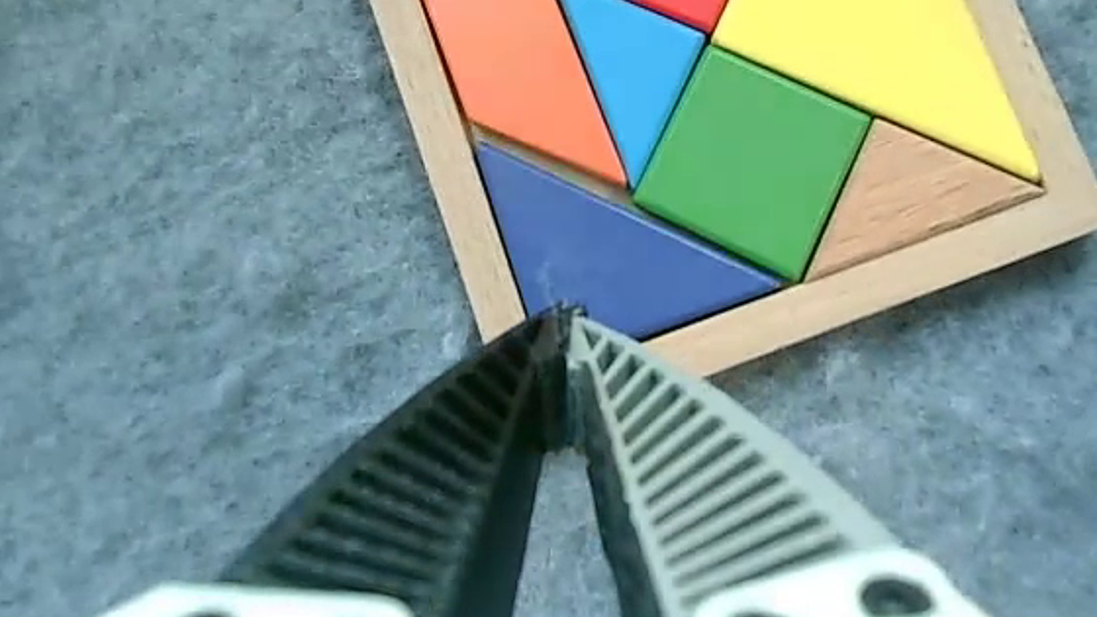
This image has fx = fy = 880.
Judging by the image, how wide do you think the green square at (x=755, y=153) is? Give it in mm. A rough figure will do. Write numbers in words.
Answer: Thirty-five millimetres.
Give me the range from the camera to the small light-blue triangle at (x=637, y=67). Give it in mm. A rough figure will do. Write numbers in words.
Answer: One hundred seventy-seven millimetres.
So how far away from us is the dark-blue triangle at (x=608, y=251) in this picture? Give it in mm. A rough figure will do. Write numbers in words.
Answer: One hundred seventy-three millimetres.
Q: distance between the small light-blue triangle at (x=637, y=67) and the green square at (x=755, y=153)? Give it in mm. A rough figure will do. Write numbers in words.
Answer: Twenty-nine millimetres.
